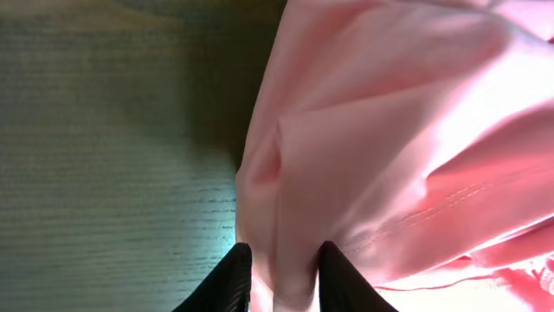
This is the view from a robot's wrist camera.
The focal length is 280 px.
Question: Which has more distance from the camera: the point at <331, 17> or the point at <428, 85>?
Answer: The point at <331, 17>

Question: Which has more distance from the camera: the point at <486, 55> or the point at <448, 275>?
Answer: The point at <448, 275>

Question: Please tell me the depth of the point at <151, 104> as seen from the camera. Give it in centimetres.
Answer: ~12.7 cm

Question: What's the distance to the point at <443, 286> from the camera position? Give it in centimetres.
Answer: ~11.8 cm

Question: What's the depth to the point at <266, 35>? Give it in centimetres.
Answer: ~12.7 cm

Question: If I drew a straight line from the point at <448, 275> to the point at <331, 17>, how long would it be? Give it in centimetres.
Answer: ~11.6 cm

